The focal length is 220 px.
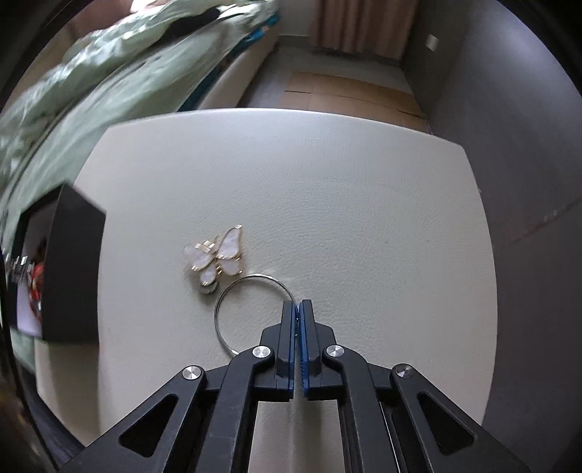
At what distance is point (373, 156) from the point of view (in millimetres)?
160

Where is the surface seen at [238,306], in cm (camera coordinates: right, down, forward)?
(-3.3, 3.3, 12.6)

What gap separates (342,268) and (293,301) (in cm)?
3.5

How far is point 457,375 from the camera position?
0.343ft

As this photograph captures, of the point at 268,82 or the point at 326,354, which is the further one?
the point at 268,82

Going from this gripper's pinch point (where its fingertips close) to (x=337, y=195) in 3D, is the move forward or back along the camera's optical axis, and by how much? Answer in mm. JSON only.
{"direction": "forward", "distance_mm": 20}

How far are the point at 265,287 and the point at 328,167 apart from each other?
0.318ft

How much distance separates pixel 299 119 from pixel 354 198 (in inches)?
3.61

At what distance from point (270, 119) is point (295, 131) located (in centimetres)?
2.8

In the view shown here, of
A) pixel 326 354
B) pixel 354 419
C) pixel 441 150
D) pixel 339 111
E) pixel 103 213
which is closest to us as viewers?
pixel 354 419

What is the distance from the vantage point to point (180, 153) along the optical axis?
16.4 cm

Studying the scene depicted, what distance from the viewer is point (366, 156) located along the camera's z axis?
160mm

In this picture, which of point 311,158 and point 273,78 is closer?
point 311,158

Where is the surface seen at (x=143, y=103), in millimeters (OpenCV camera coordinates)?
(-249, -242, 247)

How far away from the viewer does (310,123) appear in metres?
0.173

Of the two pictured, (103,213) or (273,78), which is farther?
(273,78)

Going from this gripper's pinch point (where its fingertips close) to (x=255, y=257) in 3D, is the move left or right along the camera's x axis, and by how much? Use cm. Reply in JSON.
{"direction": "left", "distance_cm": 2.5}

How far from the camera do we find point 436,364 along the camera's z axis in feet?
0.360

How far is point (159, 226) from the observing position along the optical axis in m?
0.143

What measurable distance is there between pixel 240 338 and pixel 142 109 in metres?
0.381

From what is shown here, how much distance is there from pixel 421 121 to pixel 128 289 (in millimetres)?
1168

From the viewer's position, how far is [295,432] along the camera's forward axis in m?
0.100

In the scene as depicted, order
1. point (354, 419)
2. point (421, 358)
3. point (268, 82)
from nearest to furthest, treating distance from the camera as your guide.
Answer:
point (354, 419), point (421, 358), point (268, 82)

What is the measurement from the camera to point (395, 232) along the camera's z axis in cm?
14.0

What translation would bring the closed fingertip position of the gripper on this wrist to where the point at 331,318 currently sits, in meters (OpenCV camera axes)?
(0.020, 0.002, -0.006)

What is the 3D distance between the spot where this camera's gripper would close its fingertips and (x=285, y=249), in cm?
3.9

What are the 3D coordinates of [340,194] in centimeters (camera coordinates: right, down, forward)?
(3.2, -3.9, 14.9)
